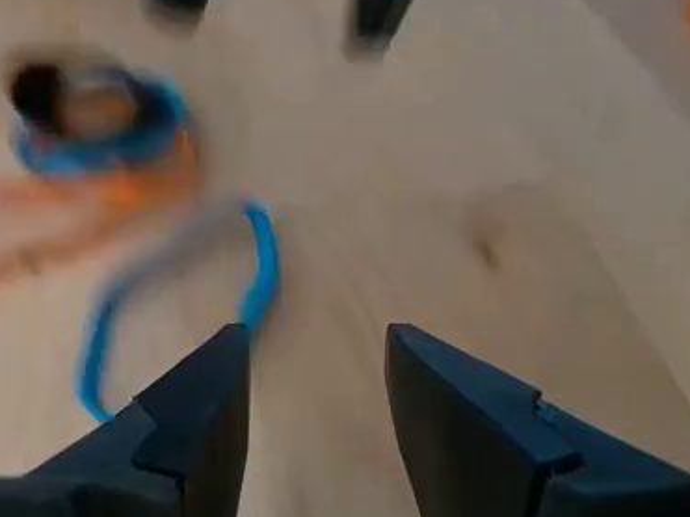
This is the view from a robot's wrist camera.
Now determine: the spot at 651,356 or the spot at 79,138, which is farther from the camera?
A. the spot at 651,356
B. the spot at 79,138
B
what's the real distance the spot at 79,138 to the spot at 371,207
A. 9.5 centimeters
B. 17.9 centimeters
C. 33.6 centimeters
A
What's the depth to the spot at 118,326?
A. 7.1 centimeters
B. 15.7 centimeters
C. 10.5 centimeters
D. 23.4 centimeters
B
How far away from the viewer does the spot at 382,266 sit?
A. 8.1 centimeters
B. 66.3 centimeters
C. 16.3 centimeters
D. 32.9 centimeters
C
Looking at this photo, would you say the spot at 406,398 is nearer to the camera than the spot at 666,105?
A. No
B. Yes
B
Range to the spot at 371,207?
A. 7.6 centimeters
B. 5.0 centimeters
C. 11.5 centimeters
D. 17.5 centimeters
D
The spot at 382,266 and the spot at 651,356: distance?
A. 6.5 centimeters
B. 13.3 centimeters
A
